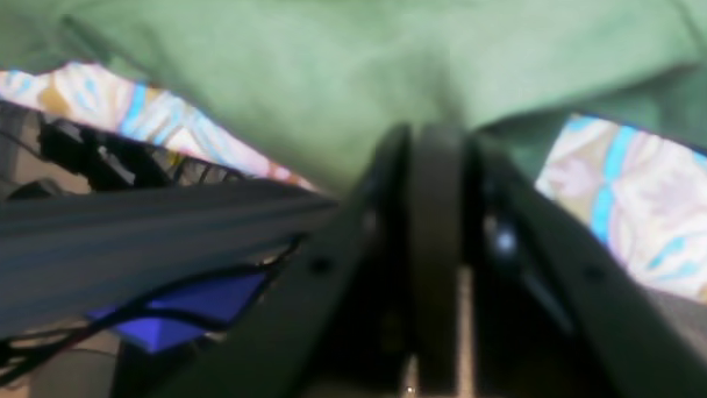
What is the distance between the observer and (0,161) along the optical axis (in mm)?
1321

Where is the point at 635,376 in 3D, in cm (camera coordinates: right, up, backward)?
(2.9, -1.8, -6.1)

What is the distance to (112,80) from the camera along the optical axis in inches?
9.84

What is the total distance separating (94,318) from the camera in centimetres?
44.8

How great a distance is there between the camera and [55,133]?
4.010ft

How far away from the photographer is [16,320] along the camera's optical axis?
0.38 metres

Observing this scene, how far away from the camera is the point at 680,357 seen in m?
0.06

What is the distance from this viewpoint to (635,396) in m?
0.06

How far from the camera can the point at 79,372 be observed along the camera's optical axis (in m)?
1.35

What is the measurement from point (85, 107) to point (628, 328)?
234mm

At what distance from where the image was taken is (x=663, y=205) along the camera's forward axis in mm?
169

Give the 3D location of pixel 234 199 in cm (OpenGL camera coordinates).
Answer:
(-9.8, -0.1, -57.0)

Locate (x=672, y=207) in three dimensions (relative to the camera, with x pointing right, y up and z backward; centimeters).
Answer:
(9.0, -0.2, -16.8)
